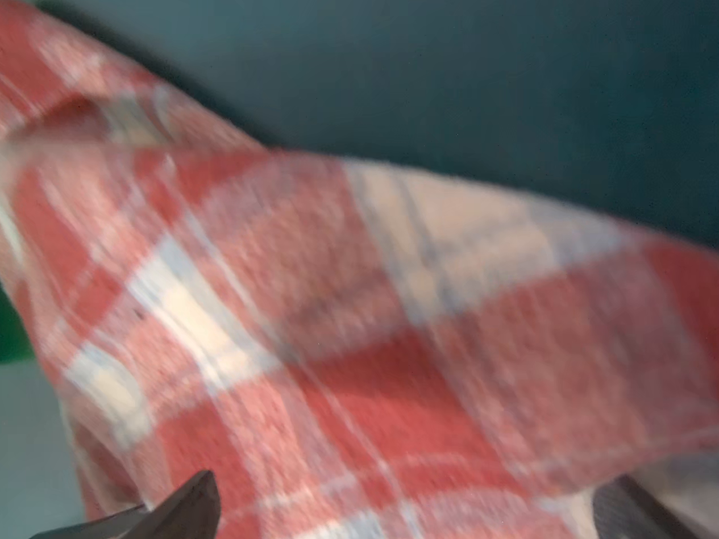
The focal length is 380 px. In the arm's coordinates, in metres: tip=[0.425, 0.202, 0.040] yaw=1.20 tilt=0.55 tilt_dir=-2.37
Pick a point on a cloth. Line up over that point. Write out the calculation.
Cloth: at (418, 349)
Going straight down, the gripper lands at: (430, 441)
Gap right in the image ≈ -0.004 m
Gap up in the image ≈ 0.027 m
Image right, in the arm's axes = (cos(yaw), sin(yaw)) = (cos(1.20), sin(1.20)) = (0.362, 0.932)
Image up, in the arm's axes = (-sin(yaw), cos(yaw)) = (-0.932, 0.362)
Move = gap right · image right + gap up · image up = -0.004 · (0.362, 0.932) + 0.027 · (-0.932, 0.362) = (-0.027, 0.006) m
Goal = tip + move = (0.425, 0.202) + (-0.027, 0.006) = (0.398, 0.208) m
Distance to move = √((-0.027)² + 0.006²) = 0.028 m
Lined up to begin with (within 0.02 m)? 0.028 ≥ 0.02, so no
